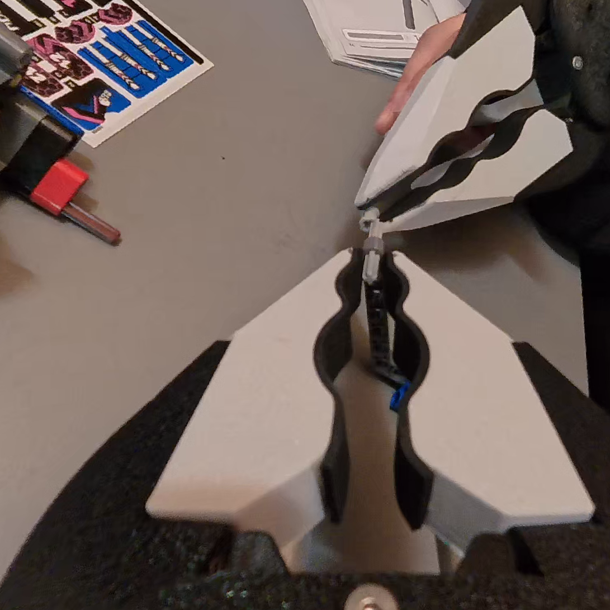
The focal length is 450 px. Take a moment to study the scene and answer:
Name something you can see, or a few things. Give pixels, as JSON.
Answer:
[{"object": "blue pin", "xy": [399, 397]}, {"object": "dark grey beam", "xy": [378, 325]}]

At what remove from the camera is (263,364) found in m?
0.093

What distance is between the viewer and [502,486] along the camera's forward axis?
6.4cm

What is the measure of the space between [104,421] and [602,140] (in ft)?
0.755

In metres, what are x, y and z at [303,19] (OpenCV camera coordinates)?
(0.002, -0.168, 0.269)

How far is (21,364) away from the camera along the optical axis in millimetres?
129

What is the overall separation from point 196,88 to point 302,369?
159 millimetres

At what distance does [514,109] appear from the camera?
0.681ft

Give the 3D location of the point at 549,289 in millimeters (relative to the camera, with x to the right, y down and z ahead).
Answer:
(168, -10, 284)

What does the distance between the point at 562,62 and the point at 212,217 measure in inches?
6.33

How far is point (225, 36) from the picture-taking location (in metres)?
0.226

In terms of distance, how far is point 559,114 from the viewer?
186 mm

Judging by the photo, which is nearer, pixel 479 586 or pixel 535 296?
pixel 479 586

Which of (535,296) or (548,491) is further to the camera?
(535,296)

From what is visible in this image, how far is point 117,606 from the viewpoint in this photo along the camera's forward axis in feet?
0.191

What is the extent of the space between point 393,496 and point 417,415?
98 mm

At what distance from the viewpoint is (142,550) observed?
0.209ft
